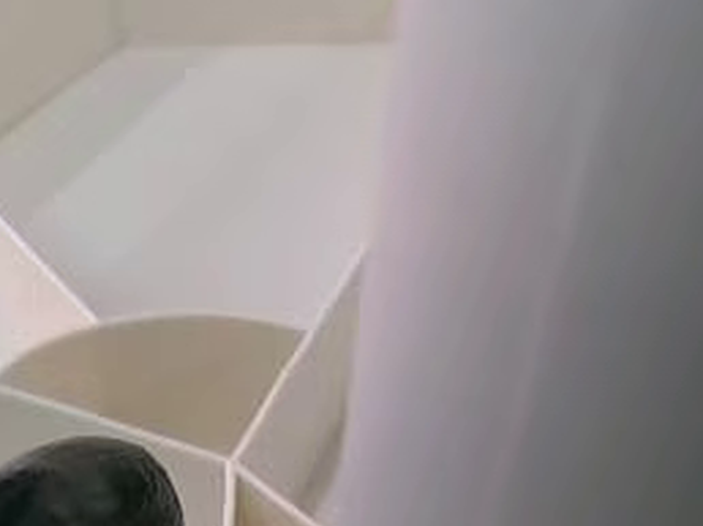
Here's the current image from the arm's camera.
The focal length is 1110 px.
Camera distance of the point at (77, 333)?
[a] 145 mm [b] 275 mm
[a]
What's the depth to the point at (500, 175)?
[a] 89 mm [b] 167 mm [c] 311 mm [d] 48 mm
[d]
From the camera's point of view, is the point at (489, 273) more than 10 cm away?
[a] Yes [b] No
[b]
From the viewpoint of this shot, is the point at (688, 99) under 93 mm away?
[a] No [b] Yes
[b]
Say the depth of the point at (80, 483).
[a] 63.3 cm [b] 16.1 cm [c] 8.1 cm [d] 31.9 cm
[c]
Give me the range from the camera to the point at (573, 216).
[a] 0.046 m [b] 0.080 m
[a]
